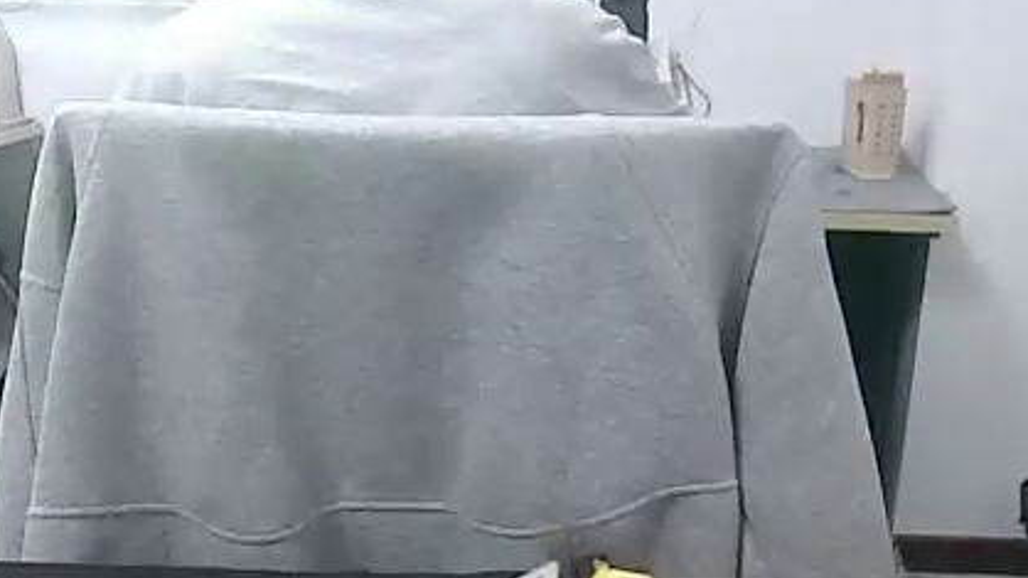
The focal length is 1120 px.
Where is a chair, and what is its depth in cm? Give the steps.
Position in the image: (409, 330)
Edge pixels: (16, 331), (850, 355)
Span in pixels = sqrt((850 - 16)^2 + (355 - 331)^2) = 834 px
Real span ≈ 55.1 cm
Distance = focal length * real span / span in pixels = 1120 * 55.1 / 834 = 74.0 cm
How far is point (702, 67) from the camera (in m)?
2.012
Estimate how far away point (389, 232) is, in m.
0.700
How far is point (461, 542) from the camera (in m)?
0.762
